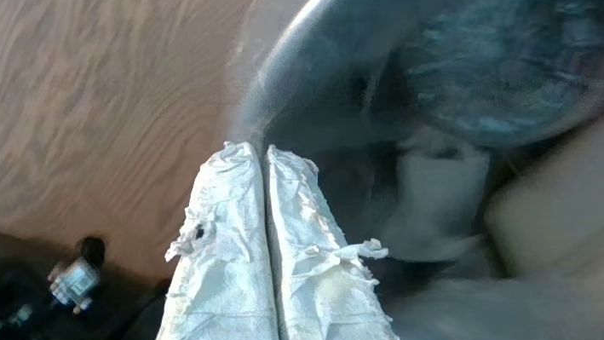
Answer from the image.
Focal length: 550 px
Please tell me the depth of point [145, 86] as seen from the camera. Approximately 479 mm.
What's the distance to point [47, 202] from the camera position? The camera is 546 mm from point [47, 202].
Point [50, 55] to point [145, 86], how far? Around 111 mm.
